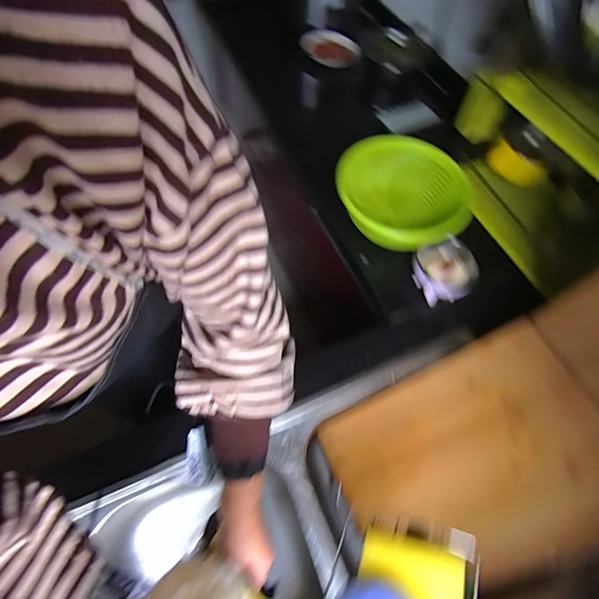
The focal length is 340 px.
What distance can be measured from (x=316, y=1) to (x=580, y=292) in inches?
38.44

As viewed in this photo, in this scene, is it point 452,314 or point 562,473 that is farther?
point 452,314

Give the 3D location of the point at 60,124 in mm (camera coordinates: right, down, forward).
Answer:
(-99, -73, 141)

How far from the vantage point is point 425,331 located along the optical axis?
0.643 meters

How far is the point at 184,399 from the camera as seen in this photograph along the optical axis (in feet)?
1.165

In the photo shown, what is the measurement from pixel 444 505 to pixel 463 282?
380 mm

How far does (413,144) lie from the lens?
730 millimetres

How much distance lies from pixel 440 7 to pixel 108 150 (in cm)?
111.2

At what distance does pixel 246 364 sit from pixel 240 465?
0.399ft

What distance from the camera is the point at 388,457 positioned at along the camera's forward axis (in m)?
0.592

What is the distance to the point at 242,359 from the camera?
1.131ft

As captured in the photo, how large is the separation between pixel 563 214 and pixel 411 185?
31.2 cm

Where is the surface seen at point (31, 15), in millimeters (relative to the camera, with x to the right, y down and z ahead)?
(-96, -102, 122)

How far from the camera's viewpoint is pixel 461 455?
0.561 m

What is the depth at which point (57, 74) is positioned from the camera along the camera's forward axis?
132 mm

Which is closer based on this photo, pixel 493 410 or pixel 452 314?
pixel 493 410

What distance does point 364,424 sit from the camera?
626 mm

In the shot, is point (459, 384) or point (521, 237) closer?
point (459, 384)

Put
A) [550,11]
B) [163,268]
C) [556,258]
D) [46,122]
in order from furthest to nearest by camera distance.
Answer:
[556,258], [550,11], [163,268], [46,122]

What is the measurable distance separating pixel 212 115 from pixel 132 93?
0.182 feet

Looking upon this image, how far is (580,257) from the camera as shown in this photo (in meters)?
0.630

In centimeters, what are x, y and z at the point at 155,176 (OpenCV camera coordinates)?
(-7.7, -6.6, 18.2)

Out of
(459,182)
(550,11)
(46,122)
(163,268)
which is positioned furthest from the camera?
(459,182)
